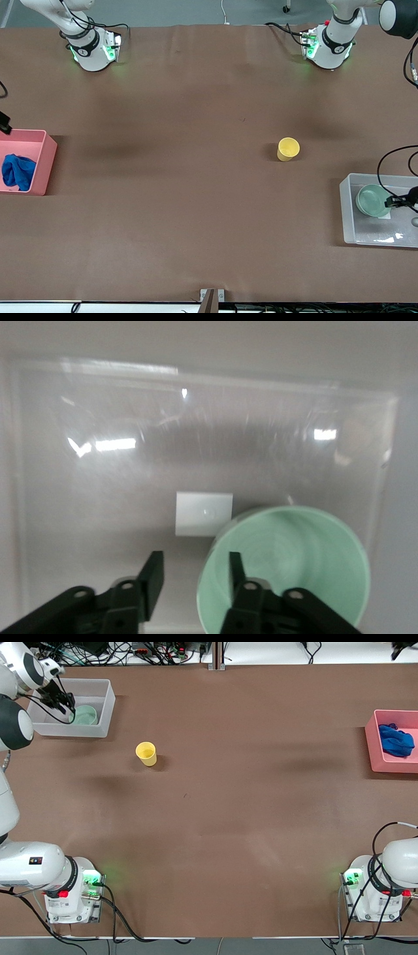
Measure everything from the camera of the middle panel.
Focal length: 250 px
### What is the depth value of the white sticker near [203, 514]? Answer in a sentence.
I'd estimate 21.0 centimeters.

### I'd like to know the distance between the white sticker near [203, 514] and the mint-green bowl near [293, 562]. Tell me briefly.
~9.2 centimeters

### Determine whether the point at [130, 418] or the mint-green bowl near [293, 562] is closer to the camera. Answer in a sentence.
The point at [130, 418] is the nearer one.

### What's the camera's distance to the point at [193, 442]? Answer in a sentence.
Its depth is about 20.2 centimeters.

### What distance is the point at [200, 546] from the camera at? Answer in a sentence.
The depth is 21.4 centimeters.

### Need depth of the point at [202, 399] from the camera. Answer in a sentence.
It's 19.7 centimeters away.

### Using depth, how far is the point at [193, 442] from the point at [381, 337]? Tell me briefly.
roughly 17.2 centimeters

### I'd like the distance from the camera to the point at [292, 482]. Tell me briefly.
21.4 centimeters.

